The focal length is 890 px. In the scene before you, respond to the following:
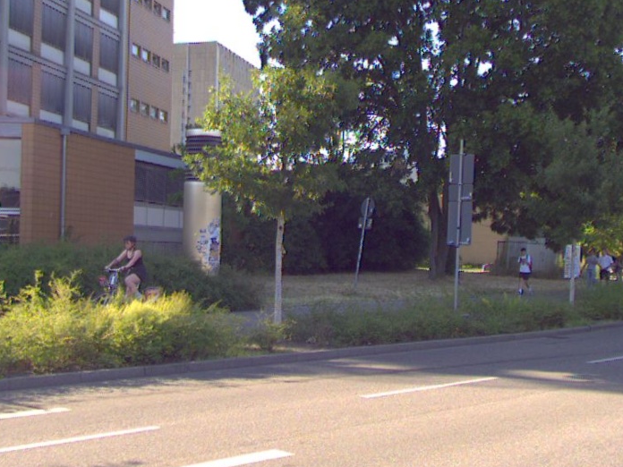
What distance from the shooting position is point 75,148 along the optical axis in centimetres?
2820

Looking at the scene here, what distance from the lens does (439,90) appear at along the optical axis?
3354 cm

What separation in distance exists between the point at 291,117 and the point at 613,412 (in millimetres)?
6603

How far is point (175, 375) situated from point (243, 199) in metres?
4.39

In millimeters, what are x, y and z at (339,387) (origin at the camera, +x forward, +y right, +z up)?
(10663, 325, -1778)

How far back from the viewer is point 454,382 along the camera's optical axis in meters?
11.4

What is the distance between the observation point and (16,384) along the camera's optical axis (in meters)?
10.3

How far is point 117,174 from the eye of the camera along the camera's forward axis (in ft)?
101

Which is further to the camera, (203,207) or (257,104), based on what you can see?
(203,207)

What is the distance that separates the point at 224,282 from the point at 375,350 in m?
6.88

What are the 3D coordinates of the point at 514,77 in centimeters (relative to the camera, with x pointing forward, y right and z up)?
(3304, 722, 541)

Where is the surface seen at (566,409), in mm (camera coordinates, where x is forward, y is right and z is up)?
(9415, 2609, -1756)

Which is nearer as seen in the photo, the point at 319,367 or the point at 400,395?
the point at 400,395

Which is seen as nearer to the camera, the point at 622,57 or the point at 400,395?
the point at 400,395

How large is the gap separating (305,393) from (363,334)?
231 inches

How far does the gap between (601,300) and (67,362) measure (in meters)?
17.1

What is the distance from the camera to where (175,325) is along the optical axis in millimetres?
12678

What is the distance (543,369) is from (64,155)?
18.7 meters

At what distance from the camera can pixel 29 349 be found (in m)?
10.9

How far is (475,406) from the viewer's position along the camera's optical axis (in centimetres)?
945

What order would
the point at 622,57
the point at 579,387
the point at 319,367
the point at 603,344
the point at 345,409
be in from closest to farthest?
the point at 345,409 < the point at 579,387 < the point at 319,367 < the point at 603,344 < the point at 622,57

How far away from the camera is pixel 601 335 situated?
1957 cm

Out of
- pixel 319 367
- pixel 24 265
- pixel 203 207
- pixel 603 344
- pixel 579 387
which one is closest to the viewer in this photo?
pixel 579 387
